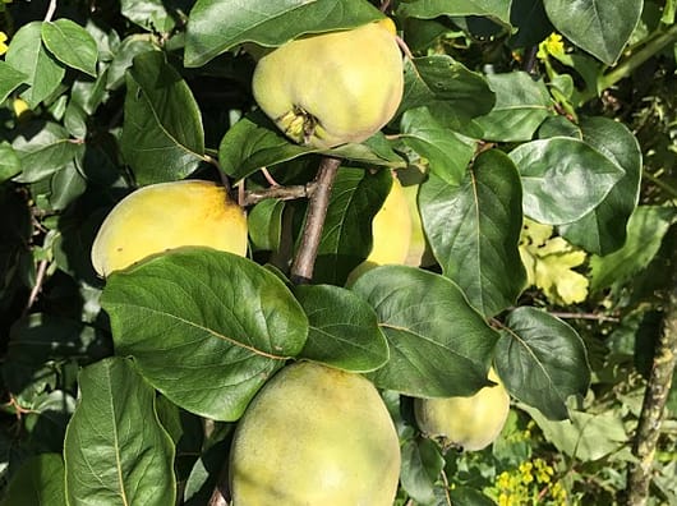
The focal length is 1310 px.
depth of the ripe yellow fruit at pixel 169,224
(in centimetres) 63.7 centimetres
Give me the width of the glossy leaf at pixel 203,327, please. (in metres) 0.075 metres
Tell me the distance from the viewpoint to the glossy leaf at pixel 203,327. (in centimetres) 62.1 centimetres
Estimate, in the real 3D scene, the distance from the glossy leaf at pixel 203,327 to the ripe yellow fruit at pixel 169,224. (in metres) 0.055 metres
